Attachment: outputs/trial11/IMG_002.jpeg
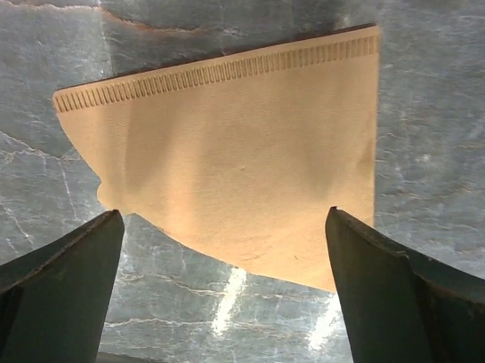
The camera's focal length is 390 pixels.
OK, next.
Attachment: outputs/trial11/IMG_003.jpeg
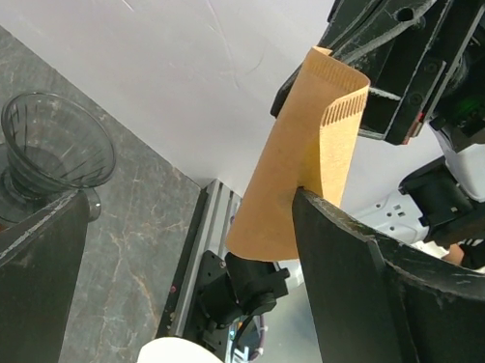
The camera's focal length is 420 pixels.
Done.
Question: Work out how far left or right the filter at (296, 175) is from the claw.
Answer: 1.5 inches to the right

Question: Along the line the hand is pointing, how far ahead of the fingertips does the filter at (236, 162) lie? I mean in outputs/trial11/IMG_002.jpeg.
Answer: Approximately 0.7 inches

